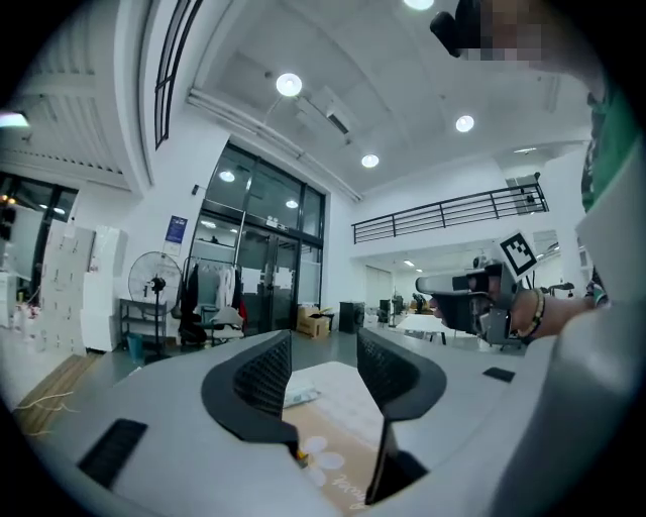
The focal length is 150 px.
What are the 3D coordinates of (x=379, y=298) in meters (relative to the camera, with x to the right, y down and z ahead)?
(2.996, 2.192, 7.676)

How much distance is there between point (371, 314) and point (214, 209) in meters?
5.892

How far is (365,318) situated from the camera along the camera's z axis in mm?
5073

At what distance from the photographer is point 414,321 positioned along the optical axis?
217.1cm

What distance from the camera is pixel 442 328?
1.552 meters

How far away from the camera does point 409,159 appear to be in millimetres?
4711

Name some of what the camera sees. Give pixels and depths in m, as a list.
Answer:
- white packet (303, 396): 0.523 m

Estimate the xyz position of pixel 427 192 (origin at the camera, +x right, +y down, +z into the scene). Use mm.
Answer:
(3722, -2306, 4558)

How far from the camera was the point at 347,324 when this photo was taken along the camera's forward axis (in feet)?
14.219

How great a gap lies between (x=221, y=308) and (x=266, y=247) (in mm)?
1922

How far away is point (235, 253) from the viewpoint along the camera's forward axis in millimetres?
3171

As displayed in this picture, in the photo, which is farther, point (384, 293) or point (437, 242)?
point (384, 293)

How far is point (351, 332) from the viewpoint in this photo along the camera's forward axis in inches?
164.87

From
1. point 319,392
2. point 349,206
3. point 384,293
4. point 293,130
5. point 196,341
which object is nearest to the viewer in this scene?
point 319,392

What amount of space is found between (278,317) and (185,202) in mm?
3434

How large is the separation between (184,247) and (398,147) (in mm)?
6744

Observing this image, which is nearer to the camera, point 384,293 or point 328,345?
point 328,345

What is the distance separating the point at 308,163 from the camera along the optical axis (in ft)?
14.589
